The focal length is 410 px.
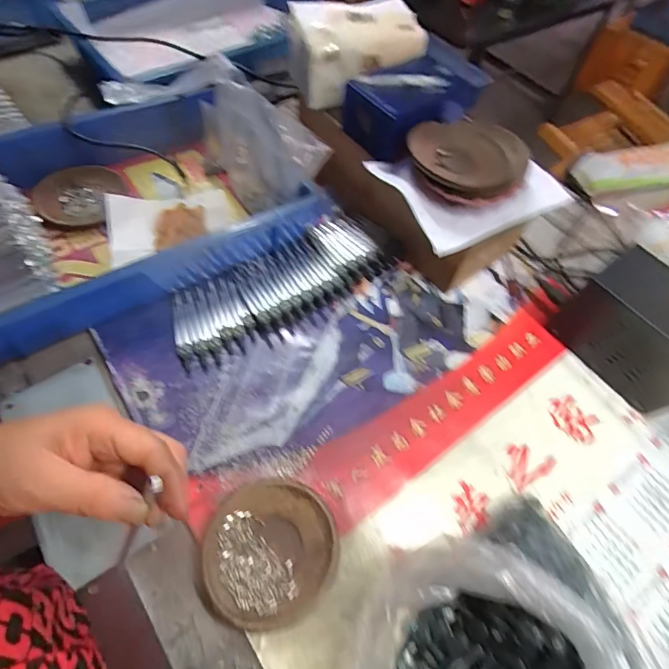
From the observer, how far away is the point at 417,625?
0.336 meters

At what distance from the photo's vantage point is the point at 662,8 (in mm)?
1681

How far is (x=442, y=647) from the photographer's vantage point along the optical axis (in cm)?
32.0

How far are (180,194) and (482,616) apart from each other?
586 millimetres

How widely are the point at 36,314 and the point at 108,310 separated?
0.067 metres

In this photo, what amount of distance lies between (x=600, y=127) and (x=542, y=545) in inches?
51.45

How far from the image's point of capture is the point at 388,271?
537 millimetres

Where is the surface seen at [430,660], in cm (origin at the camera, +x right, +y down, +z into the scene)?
(7.6, 25.9, 32.3)

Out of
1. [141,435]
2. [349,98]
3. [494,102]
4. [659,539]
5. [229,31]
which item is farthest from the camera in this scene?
[494,102]

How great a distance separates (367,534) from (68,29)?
84.1 centimetres

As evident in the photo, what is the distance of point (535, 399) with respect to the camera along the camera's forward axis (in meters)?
0.461

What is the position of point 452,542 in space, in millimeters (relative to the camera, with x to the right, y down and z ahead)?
(90, 159, 312)

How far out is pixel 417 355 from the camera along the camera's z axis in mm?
480

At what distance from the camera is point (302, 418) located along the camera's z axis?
42.8cm

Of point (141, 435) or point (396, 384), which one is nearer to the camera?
point (141, 435)

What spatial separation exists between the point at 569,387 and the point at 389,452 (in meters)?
0.230

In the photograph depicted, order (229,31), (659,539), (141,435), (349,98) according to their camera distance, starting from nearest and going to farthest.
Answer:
1. (141,435)
2. (659,539)
3. (349,98)
4. (229,31)

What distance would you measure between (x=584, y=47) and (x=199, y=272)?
1.819 meters

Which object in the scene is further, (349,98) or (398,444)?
(349,98)

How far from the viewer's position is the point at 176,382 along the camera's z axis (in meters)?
0.434

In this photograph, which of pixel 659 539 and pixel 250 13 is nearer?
pixel 659 539

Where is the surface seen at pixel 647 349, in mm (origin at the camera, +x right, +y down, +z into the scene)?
(332, 16, 432)

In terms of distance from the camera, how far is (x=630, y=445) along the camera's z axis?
1.458 feet
